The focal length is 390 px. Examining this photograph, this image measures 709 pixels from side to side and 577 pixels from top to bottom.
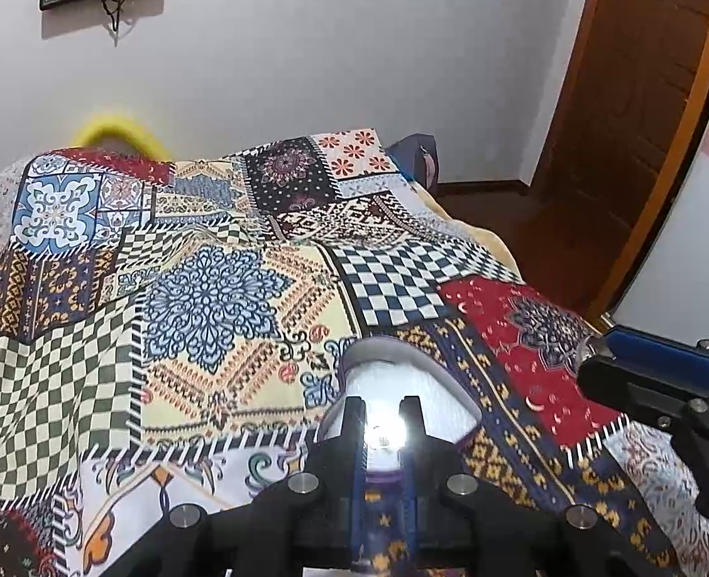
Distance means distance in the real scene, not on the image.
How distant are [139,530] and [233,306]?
17.9cm

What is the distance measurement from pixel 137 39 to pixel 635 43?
6.517ft

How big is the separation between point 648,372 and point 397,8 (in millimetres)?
1515

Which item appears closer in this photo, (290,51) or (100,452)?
(100,452)

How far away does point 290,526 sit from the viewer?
0.065 meters

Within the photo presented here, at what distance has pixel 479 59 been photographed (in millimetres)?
1447

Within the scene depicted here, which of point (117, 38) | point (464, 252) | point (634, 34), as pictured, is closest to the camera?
point (464, 252)

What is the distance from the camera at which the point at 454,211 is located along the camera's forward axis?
1832 mm

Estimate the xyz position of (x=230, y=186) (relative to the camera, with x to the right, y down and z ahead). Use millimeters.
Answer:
(-218, -179, 640)

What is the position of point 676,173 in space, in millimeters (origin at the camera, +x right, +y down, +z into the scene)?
(887, -343, 769)

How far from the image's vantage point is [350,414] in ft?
0.359

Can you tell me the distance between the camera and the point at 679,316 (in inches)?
33.36

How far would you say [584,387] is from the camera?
0.120 m

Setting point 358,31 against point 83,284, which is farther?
point 358,31

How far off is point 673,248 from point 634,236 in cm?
13.7

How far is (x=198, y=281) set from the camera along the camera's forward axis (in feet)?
0.988

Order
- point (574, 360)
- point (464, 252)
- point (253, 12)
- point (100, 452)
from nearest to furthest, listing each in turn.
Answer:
point (100, 452), point (574, 360), point (464, 252), point (253, 12)

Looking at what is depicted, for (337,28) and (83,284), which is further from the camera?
(337,28)

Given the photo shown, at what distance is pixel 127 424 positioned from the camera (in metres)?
0.204

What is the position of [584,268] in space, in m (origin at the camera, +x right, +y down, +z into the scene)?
(1.126, -0.111, 1.660)

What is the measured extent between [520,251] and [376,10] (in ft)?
3.975

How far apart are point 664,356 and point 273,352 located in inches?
9.39

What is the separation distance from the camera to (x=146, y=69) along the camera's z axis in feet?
3.132
